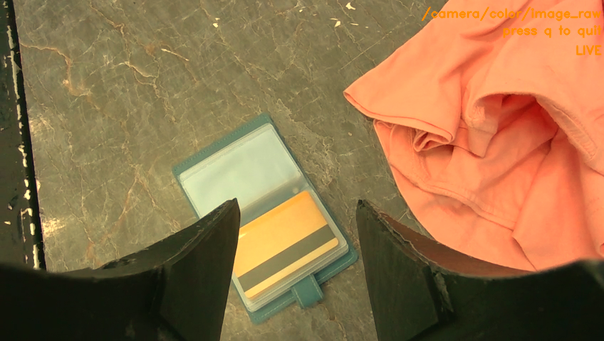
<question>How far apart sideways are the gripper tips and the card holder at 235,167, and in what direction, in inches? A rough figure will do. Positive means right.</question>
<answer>-2</answer>
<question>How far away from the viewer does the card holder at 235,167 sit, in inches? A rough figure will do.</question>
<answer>11</answer>
